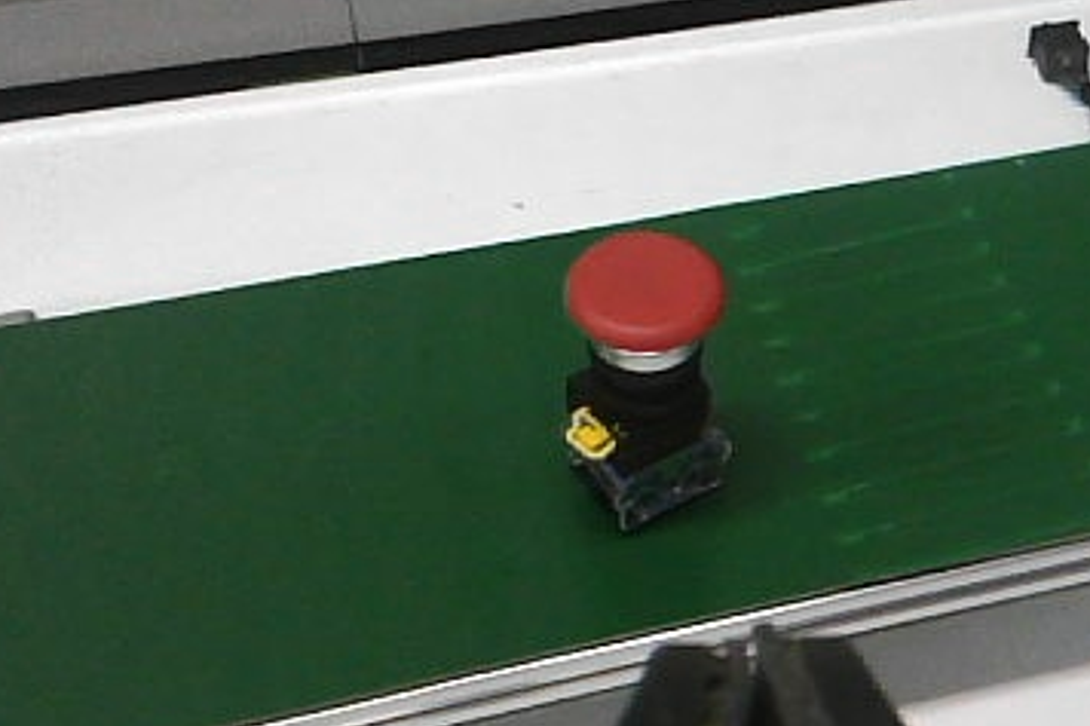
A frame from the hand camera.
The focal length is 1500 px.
In reality, the red button is 35 millimeters wide.
